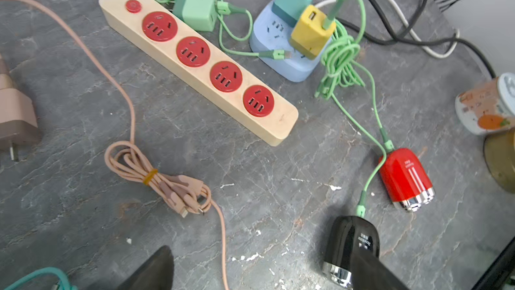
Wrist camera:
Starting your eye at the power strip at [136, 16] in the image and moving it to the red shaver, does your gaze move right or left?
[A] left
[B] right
[B] right
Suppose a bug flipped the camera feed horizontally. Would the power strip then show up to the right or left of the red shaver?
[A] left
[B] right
[B] right
